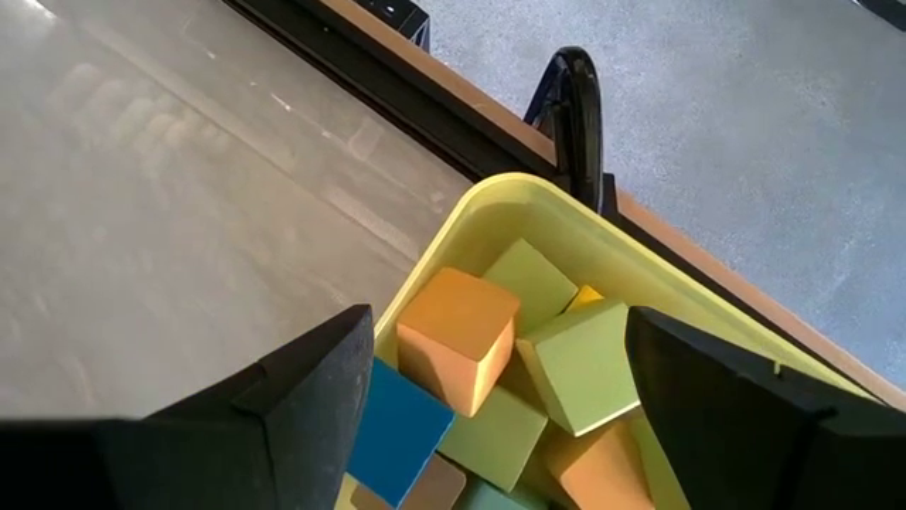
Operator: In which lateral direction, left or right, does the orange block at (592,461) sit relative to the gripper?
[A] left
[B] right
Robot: B
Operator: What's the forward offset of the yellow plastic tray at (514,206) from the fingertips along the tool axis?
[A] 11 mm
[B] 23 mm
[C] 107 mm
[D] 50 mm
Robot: D
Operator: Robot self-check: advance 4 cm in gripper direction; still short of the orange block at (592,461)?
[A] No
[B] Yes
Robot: A
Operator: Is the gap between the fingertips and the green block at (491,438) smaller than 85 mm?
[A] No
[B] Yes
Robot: B
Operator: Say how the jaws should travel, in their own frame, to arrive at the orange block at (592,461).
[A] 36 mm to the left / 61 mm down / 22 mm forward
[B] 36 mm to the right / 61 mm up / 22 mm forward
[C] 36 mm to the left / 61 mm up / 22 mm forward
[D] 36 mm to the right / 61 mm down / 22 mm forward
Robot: D
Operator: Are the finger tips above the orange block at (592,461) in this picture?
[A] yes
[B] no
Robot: A
